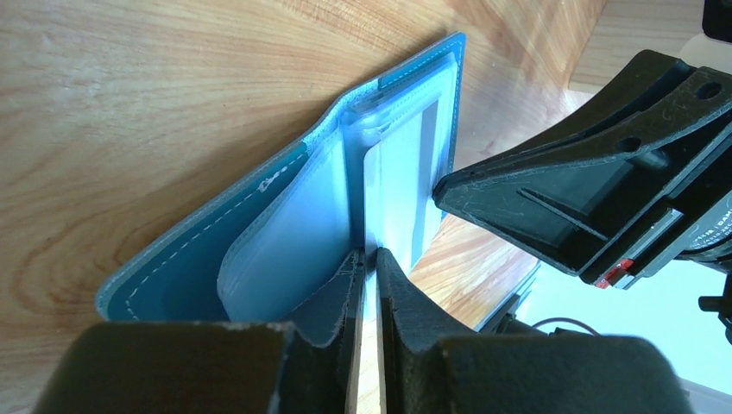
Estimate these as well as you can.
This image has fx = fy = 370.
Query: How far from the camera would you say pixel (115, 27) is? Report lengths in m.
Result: Somewhere near 0.07 m.
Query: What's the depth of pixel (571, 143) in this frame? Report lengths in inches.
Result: The depth is 6 in.
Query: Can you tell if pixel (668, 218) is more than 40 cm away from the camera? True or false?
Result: false
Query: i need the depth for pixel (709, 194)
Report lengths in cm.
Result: The camera is 16 cm from pixel (709, 194).
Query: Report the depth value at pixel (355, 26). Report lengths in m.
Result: I'd estimate 0.12 m.
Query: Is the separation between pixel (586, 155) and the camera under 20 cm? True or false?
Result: true
